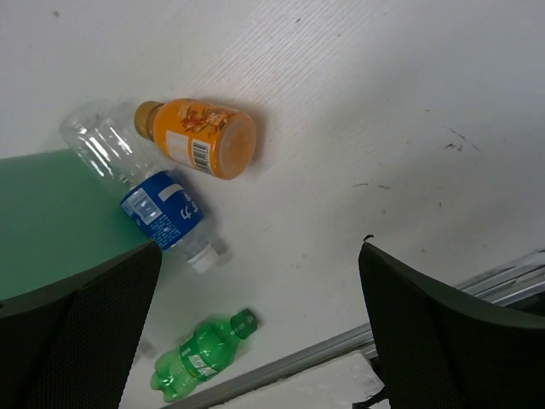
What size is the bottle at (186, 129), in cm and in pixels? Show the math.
Real size ≈ 12.5 cm
Edges: (135, 113), (253, 152)
Size in pixels = √((253 − 135)² + (152 − 113)²) = 124 px
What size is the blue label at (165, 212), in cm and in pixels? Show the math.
Real size ≈ 6.6 cm
Edges: (140, 184), (184, 234)
Size in pixels = √((184 − 140)² + (234 − 184)²) = 67 px
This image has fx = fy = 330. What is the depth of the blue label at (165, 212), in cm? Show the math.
Depth = focal length × real size / size in pixels = 330 × 6.6 / 67 = 32.5 cm
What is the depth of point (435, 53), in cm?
26.9
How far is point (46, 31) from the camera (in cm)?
35.9
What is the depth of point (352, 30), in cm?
27.9
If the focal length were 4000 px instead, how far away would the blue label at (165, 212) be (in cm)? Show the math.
Depth = focal length × real size / size in pixels = 4000 × 6.6 / 67 = 394.0 cm
